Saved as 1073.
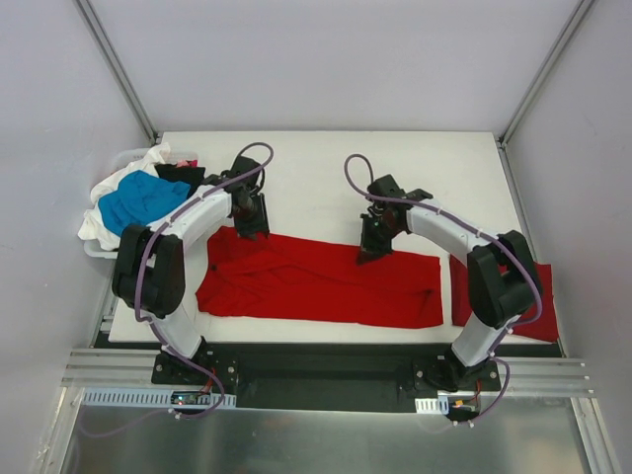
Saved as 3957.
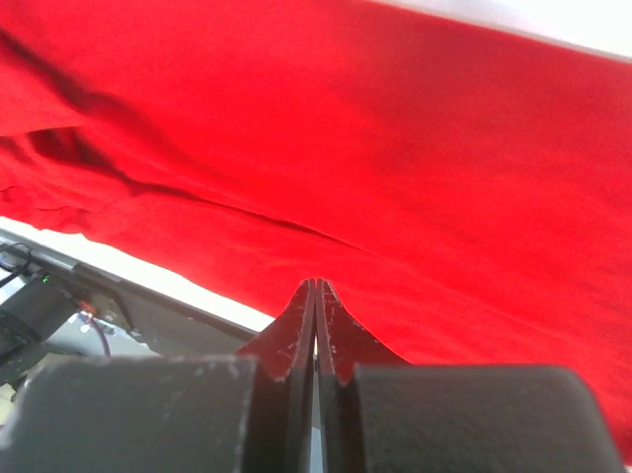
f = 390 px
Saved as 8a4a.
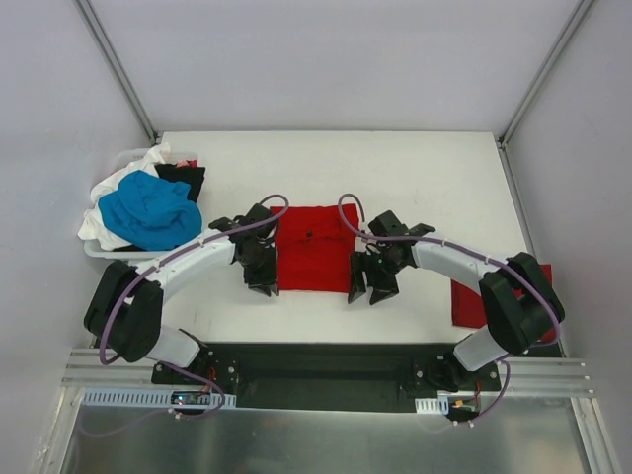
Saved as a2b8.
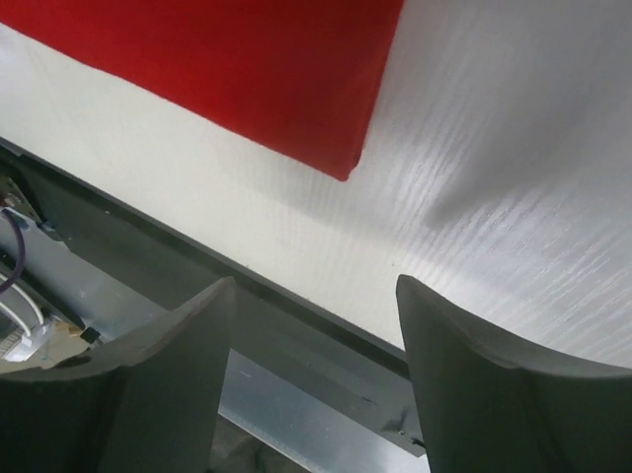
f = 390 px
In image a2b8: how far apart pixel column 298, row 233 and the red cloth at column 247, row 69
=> approximately 86 millimeters
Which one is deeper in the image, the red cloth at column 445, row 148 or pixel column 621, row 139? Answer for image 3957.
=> the red cloth at column 445, row 148
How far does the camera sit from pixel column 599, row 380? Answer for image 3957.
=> approximately 201 millimeters
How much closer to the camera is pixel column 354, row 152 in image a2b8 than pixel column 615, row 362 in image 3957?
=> 36 millimeters
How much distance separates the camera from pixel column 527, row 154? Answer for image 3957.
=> approximately 145 millimeters
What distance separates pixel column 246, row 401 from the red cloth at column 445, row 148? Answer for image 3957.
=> approximately 149 millimeters
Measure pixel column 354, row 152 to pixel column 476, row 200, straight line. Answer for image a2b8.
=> approximately 49 millimeters
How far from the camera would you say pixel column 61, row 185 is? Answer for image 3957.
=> approximately 273 millimeters
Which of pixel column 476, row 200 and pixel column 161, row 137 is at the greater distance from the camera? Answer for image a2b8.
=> pixel column 161, row 137
